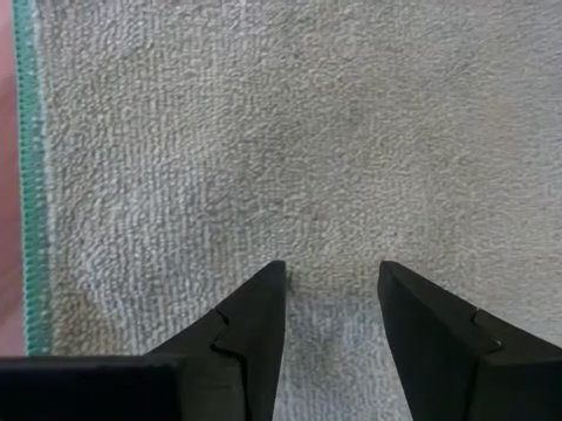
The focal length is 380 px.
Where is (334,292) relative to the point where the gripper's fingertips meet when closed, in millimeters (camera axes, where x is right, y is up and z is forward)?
(0, -6, 11)

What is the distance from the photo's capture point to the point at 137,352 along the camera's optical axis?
0.111 meters

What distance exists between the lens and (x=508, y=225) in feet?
0.426

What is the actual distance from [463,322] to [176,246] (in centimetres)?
8.0

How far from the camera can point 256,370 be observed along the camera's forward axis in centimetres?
6.7

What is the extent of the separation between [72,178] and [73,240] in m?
0.018

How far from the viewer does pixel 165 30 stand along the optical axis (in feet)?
0.392

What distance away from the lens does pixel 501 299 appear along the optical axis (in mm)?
127

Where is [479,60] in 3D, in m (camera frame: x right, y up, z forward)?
(0.072, 0.055, 0.133)

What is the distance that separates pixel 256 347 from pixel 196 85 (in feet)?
0.279

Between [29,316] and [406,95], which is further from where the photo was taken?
[406,95]

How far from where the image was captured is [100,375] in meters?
0.035

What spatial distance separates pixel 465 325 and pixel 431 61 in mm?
100

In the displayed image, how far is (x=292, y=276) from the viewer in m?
0.118

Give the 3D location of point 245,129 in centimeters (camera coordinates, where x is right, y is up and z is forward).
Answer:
(-1.1, 2.5, 12.0)

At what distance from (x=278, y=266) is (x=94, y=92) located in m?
0.075

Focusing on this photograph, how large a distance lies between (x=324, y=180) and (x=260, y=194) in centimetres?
2.1

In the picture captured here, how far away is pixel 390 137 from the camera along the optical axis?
0.126 metres

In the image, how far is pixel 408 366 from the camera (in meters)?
0.084

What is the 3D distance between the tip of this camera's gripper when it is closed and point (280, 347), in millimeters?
27

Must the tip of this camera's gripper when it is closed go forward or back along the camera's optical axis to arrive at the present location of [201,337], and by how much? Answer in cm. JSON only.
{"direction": "back", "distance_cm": 4.5}

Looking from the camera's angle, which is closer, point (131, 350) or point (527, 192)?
point (131, 350)

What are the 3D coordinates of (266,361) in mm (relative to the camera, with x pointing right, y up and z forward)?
(-3, -30, 75)

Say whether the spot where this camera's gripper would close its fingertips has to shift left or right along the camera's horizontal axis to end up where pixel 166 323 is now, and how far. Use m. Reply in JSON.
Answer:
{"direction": "left", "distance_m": 0.050}

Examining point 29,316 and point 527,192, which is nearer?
point 29,316
